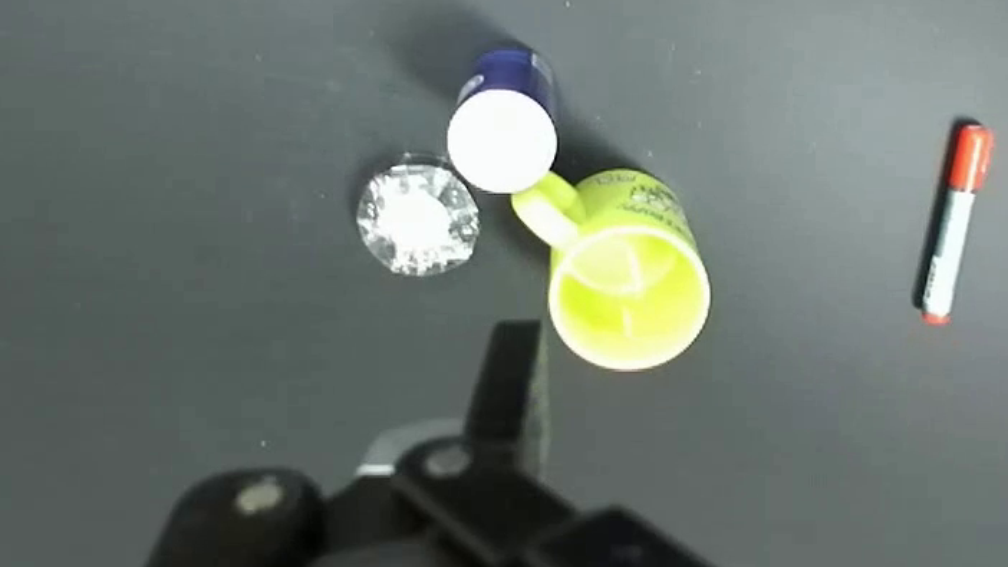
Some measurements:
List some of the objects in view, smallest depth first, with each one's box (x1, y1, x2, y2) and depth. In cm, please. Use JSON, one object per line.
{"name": "blue and white bottle", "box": [447, 46, 557, 194], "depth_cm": 51.7}
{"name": "crumpled silver foil", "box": [356, 158, 480, 277], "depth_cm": 62.1}
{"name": "yellow mug", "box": [511, 169, 709, 370], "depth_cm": 63.6}
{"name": "red and white marker", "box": [920, 123, 994, 324], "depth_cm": 63.9}

